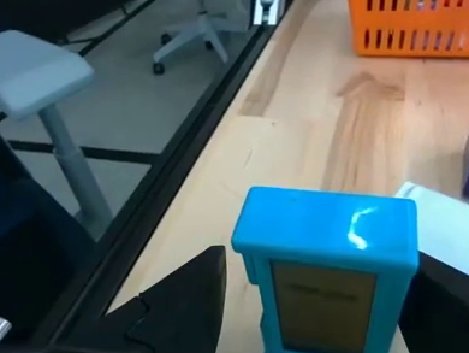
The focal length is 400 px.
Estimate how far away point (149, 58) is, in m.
2.113
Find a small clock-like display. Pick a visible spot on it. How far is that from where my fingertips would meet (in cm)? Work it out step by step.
Where the fingertips would meet: pixel (316, 268), depth ≈ 10.9 cm
Small clock-like display: pixel (324, 296), depth ≈ 8.3 cm
Ahead = object depth - fingertip depth = 8.3 - 10.9 = -2.6 cm
Right of the fingertips ≈ -0.1 cm
Down from the fingertips ≈ 0.2 cm
Straight-line distance = √(ahead² + right² + down²) = √((-2.6)² + (-0.1)² + 0.2²) = 2.6 cm
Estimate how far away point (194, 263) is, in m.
0.093
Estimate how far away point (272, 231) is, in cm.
7.6
